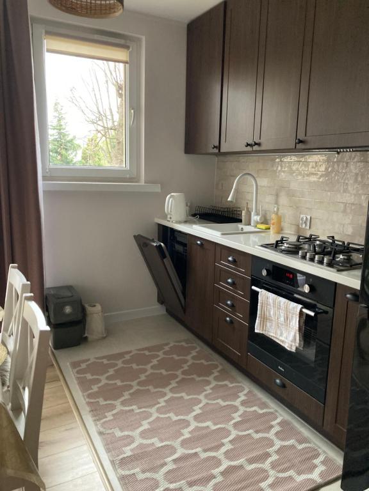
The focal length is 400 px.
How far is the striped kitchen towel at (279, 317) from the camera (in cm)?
203.9
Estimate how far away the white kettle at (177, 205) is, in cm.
312.5
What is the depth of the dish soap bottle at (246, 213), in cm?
305.7
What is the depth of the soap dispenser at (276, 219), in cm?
271.1
